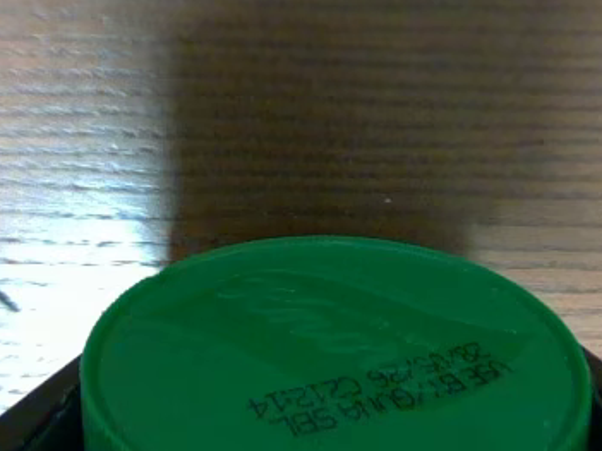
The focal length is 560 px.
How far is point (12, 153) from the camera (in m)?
0.11
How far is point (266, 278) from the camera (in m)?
0.09
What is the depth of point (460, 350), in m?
0.07
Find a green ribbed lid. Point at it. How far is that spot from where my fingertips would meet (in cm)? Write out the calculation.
Where the fingertips would meet: pixel (317, 387), depth ≈ 9.5 cm
Green ribbed lid: pixel (318, 364), depth ≈ 6.9 cm
Ahead = object depth - fingertip depth = 6.9 - 9.5 = -2.6 cm
Right of the fingertips ≈ 0.0 cm
Down from the fingertips ≈ -1.2 cm
Total distance = √(ahead² + right² + down²) = √((-2.6)² + 0.0² + (-1.2)²) = 2.9 cm
